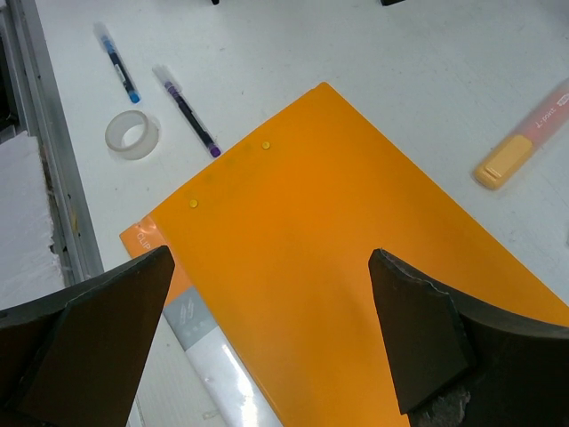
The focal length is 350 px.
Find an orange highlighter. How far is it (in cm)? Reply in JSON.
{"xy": [549, 116], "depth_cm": 27.7}
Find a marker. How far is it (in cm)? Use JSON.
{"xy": [172, 88], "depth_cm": 37.8}
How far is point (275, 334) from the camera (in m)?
0.28
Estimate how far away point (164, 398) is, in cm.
28.9
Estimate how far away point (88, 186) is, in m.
0.37
